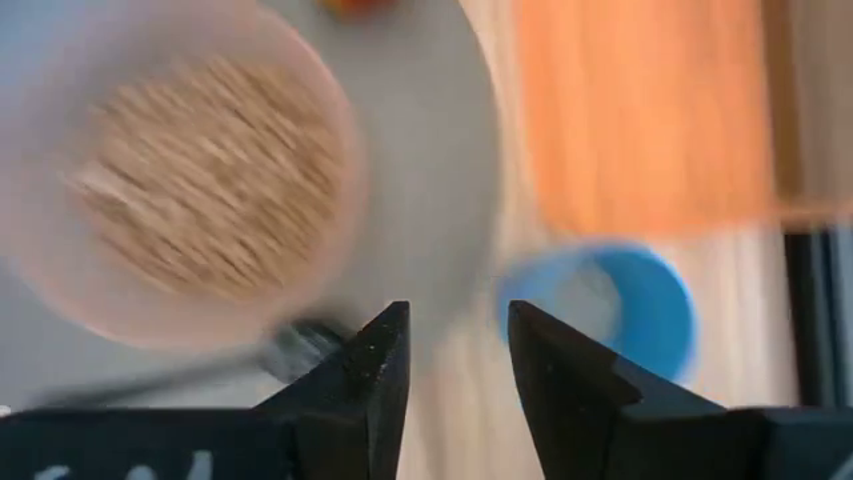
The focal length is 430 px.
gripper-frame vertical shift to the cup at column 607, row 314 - down 3.4 in
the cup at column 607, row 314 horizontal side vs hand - right
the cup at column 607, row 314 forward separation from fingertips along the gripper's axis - 6.0 in
